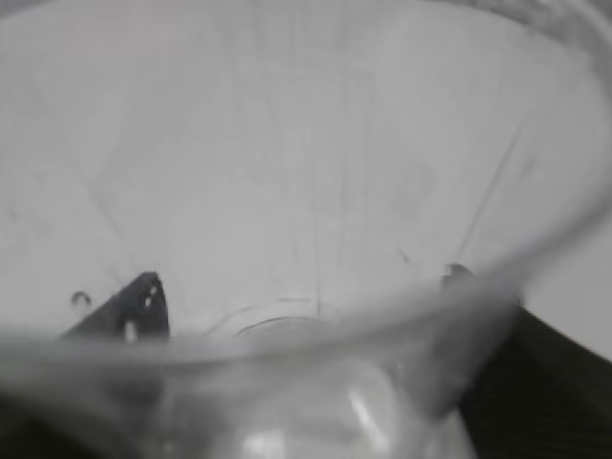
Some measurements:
Prompt: What is the distance between the camera and point (142, 306) in metres?
Response: About 0.105 meters from the camera.

Prompt: Find the distance between point (142, 306) and point (280, 40). I need it in metres.
Response: Best guess: 0.186 meters.

Prompt: Can you tell how far point (559, 376) is from the camera in metres?
Response: Looks like 0.074 meters.

Prompt: Distance from camera: which is greater, point (576, 291) or point (280, 40)?
Response: Point (280, 40) lies farther out.

Prompt: What is the distance between the camera and point (583, 336) in metres?
Response: Estimated at 0.120 meters.

Prompt: the camera and point (533, 325) less than 0.05 meters apart?
Response: no

Prompt: What depth does the camera see point (182, 60) at in metres?
Response: Roughly 0.239 meters.

